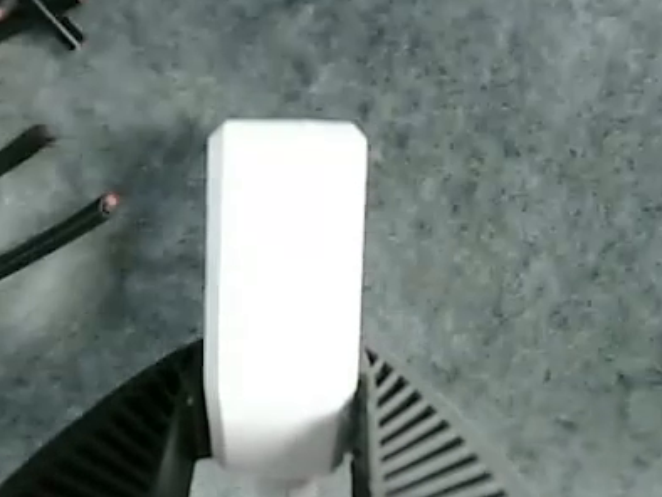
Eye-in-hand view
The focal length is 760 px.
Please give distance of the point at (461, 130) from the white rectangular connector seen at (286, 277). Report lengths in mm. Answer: 53
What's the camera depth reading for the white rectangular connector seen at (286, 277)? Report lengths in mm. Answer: 106
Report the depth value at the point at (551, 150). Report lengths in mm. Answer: 143
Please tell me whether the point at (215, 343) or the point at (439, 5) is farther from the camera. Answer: point at (439, 5)
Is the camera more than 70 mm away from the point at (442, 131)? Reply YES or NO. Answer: YES
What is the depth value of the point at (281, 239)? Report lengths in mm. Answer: 105
